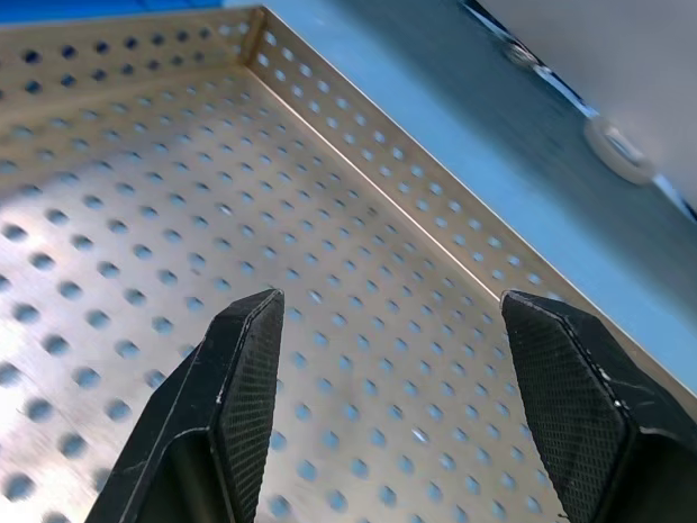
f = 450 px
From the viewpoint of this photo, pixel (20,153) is 17.3 centimeters away.
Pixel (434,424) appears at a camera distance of 18.8 centimeters.
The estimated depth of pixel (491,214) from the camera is 23.9 centimeters.
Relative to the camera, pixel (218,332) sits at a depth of 7.6 centimeters.
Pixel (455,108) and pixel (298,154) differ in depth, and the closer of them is pixel (298,154).
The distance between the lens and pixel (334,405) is 17.2 centimeters.
